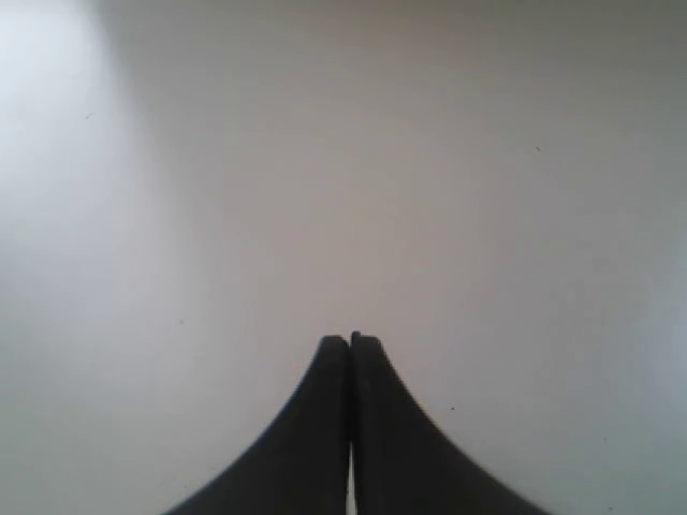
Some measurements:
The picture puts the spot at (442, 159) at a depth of 38.8 centimeters.
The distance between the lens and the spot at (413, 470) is 6.8 centimeters.
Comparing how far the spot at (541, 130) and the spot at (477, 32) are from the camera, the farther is the spot at (477, 32).
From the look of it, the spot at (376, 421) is 8.1 centimeters from the camera.
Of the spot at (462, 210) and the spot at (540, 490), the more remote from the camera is the spot at (462, 210).
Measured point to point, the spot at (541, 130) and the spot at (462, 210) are 11.8 centimeters apart.
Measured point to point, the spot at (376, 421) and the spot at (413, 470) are 1.4 centimeters apart.
